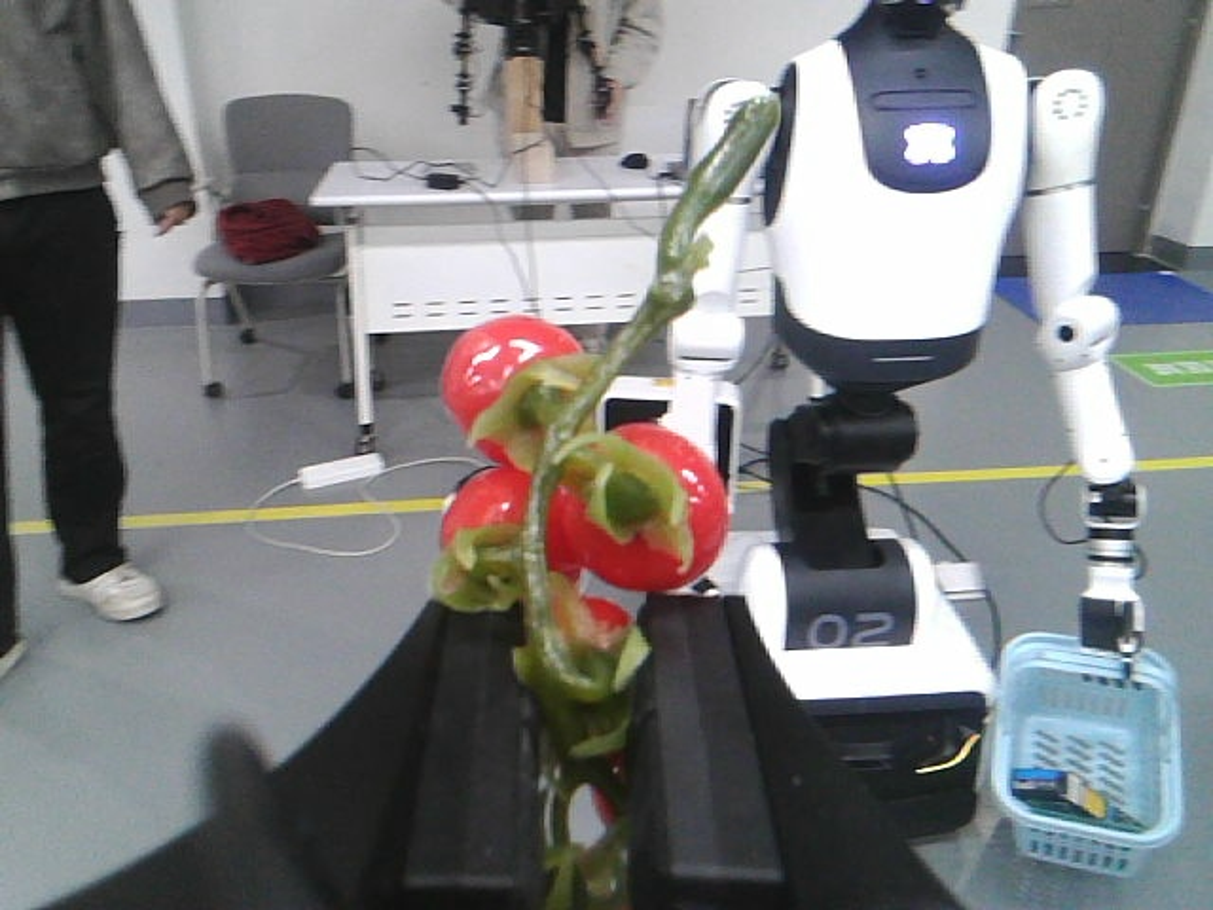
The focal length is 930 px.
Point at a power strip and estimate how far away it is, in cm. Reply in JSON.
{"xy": [361, 465], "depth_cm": 271.8}
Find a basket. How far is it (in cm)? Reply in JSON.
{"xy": [1071, 715], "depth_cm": 159.9}
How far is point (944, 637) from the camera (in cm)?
154.2
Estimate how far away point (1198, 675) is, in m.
1.943
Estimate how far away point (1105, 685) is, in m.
1.472
